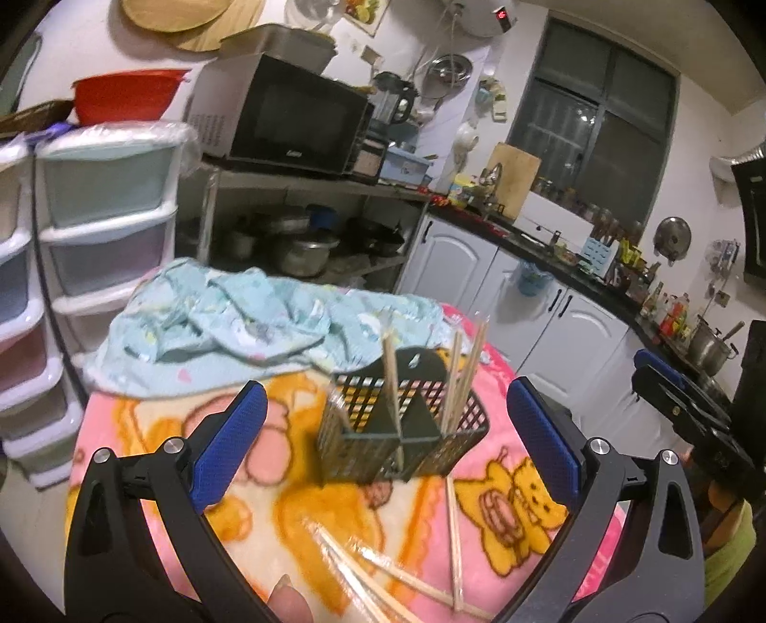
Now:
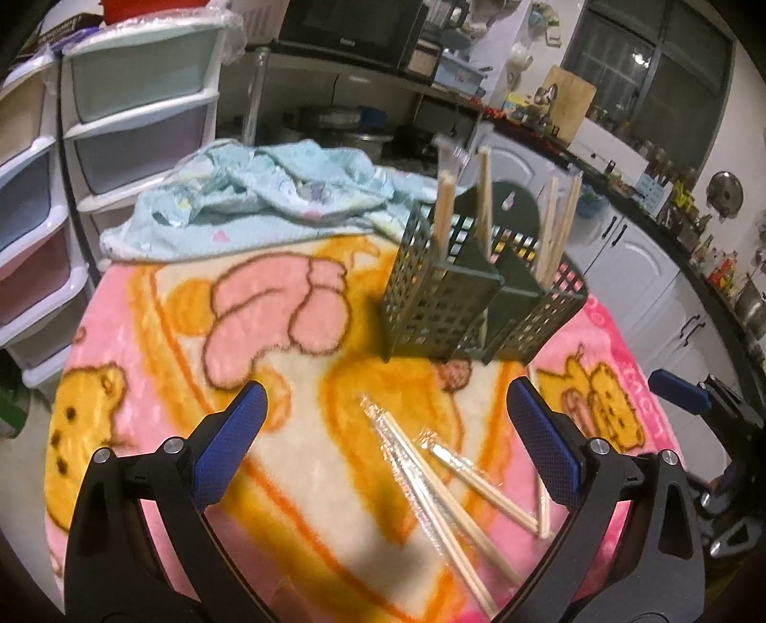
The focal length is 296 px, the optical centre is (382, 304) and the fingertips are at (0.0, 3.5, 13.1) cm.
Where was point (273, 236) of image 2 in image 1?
[227, 378]
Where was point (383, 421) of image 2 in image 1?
[320, 533]
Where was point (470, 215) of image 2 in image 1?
[381, 377]
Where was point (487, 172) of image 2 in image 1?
[390, 347]
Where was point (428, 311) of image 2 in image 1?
[347, 458]
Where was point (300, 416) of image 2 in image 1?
[259, 530]
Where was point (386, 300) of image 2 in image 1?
[319, 440]
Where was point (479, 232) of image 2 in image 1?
[387, 394]
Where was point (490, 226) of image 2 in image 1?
[397, 388]
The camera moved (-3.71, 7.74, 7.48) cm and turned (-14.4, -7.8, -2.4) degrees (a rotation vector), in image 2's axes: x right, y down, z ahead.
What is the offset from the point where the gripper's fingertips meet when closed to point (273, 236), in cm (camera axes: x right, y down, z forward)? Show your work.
Match in image 1: (227, 378)
Lens distortion: too large to triangulate
Depth ~ 32.3 cm
Right of the camera ~ -12.8 cm
Down from the camera ~ -7.9 cm
Offset = (right, down, depth) - fingertips = (-12.8, -7.9, 32.3) - (0.0, 3.5, 13.1) = (-12.8, -11.4, 19.2) cm
Between the fingers? no
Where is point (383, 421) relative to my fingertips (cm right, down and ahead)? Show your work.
Match in image 1: (320, 533)
Lens distortion: too large to triangulate
Depth ~ 21.5 cm
Right of the camera ~ 0.1 cm
Down from the camera ~ 8.9 cm
Offset = (right, down, depth) - fingertips = (0.1, 8.9, 21.5) - (0.0, 3.5, 13.1) = (0.1, 5.4, 8.4) cm
Between the fingers? no
